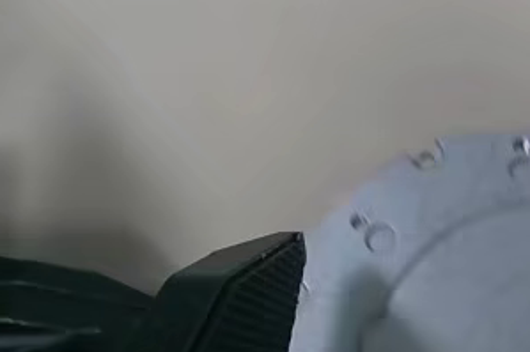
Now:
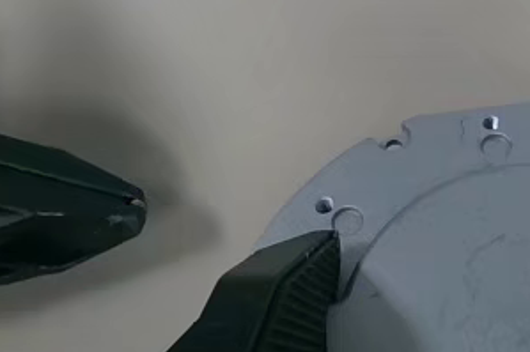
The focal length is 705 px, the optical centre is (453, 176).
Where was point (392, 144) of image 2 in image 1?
moved
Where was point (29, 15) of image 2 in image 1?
[47, 138]
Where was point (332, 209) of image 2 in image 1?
moved
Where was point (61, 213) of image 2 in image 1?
[95, 328]
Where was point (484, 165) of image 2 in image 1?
moved
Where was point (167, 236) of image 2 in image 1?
hidden
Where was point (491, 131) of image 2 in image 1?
moved
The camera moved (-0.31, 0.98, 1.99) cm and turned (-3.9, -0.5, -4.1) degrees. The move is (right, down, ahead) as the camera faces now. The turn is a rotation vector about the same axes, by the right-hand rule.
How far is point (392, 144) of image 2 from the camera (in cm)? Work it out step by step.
Same point in image 1: it moved, so can't triangulate
Depth by eye ~ 11.0 cm
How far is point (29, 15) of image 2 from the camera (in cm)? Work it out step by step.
Same point in image 1: (47, 138)
Lens distortion: too large to triangulate
Depth by eye ~ 19.1 cm
